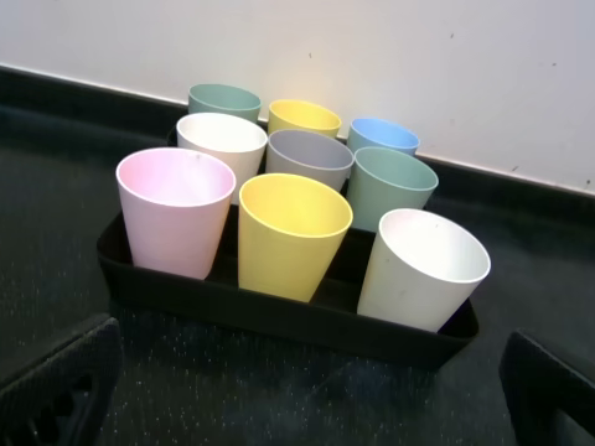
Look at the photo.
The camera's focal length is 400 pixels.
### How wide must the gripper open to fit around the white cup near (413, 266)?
66 mm

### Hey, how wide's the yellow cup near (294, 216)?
65 mm

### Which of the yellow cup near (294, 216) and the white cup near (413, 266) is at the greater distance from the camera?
The yellow cup

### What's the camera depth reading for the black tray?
272 mm

